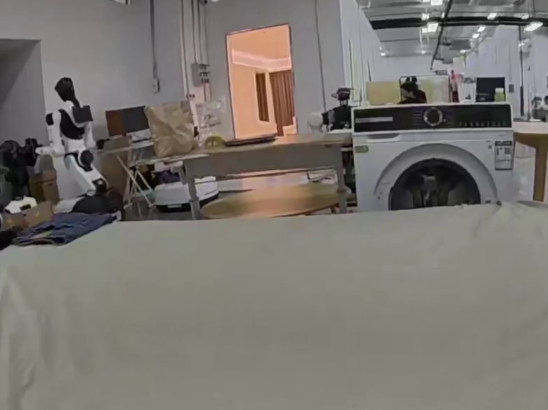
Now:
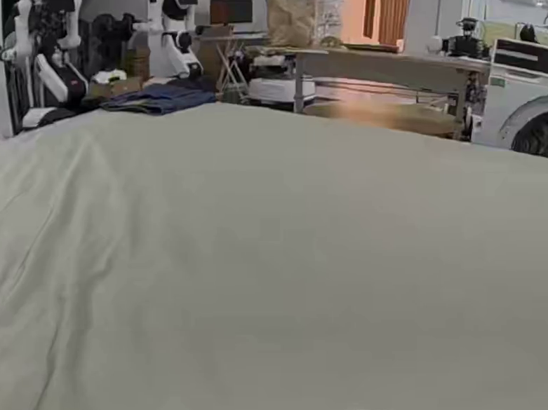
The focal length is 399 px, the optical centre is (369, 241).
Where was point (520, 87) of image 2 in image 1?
[383, 149]
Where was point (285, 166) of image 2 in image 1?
[165, 275]
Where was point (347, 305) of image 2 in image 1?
[198, 378]
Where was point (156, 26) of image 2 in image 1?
[57, 148]
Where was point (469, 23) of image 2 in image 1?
[343, 93]
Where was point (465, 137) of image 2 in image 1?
[350, 204]
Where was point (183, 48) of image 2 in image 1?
[86, 166]
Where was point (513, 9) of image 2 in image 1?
[397, 63]
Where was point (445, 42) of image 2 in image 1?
[325, 116]
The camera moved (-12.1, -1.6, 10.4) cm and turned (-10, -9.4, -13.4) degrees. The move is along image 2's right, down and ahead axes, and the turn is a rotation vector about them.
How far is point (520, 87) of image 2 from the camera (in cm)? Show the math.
In image 1: (383, 149)
Lens distortion: too large to triangulate
Estimated depth: about 119.5 cm
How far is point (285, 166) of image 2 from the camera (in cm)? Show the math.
In image 1: (165, 275)
Lens distortion: too large to triangulate
Estimated depth: about 63.0 cm
